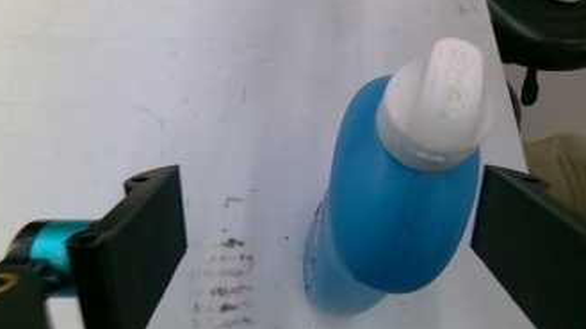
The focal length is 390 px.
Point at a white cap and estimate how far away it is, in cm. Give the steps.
Position in the image: (433, 112)
Edge pixels: (392, 155), (481, 65)
Size in pixels = √((481 − 392)² + (155 − 65)²) = 127 px
Actual size ≈ 3.4 cm
Distance from the camera = focal length × actual size / size in pixels = 390 × 3.4 / 127 = 10.4 cm
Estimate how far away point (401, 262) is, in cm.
12.8
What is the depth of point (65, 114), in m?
0.32
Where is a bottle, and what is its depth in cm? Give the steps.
Position in the image: (390, 219)
Edge pixels: (333, 157), (473, 199)
Size in pixels = √((473 − 333)² + (199 − 157)²) = 146 px
Actual size ≈ 4.2 cm
Distance from the camera = focal length × actual size / size in pixels = 390 × 4.2 / 146 = 11.2 cm
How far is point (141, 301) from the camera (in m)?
0.08
